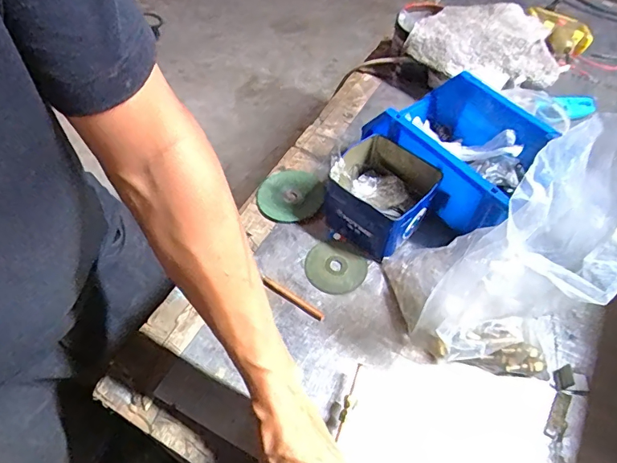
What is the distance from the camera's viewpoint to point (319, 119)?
2.455 feet

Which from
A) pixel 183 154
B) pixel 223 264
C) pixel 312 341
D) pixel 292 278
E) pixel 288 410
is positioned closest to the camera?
pixel 183 154

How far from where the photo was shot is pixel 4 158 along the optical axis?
249 millimetres

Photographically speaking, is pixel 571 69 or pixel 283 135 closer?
pixel 571 69

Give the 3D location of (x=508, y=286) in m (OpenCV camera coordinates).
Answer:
(0.179, 0.049, 0.404)

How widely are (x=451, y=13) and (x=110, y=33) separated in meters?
0.668

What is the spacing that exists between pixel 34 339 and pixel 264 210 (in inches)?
12.66

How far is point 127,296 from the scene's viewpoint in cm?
59.6

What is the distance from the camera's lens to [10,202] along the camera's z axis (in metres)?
0.270

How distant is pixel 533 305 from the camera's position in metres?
0.401

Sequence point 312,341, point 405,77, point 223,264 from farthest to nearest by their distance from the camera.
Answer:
point 405,77, point 312,341, point 223,264

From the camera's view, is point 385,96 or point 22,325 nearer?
point 22,325

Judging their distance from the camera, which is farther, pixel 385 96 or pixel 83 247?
pixel 385 96

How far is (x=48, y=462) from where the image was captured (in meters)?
0.582

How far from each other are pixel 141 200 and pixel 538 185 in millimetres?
299

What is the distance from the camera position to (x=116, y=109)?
26.6 cm

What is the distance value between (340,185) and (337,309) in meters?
0.153

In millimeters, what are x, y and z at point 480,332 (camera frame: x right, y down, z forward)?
(192, 112, 503)

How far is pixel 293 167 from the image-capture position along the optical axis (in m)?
0.691

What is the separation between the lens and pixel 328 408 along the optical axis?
483 mm

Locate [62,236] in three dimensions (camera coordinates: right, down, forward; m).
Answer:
(-0.188, 0.004, 0.343)

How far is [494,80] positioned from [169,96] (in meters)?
0.599

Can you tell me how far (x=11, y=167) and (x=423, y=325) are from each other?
0.417m
